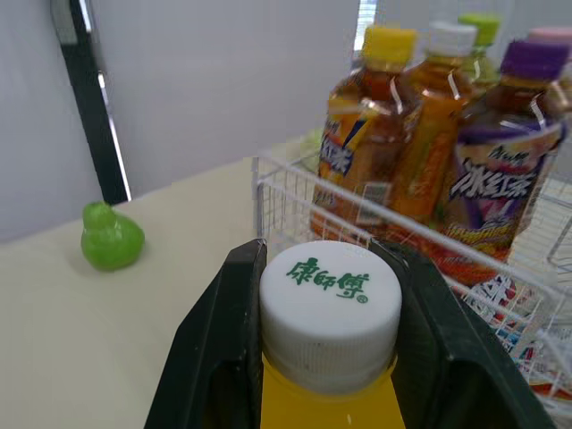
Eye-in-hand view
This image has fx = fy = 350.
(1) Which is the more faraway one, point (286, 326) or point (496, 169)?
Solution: point (496, 169)
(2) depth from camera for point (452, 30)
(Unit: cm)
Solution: 22.3 centimeters
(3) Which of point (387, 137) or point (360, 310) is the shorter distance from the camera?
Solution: point (360, 310)
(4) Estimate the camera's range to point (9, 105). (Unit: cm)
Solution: 51.8 centimeters
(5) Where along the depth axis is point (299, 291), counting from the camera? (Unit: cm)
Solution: 7.3 centimeters
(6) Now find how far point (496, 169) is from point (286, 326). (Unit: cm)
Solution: 19.2 centimeters
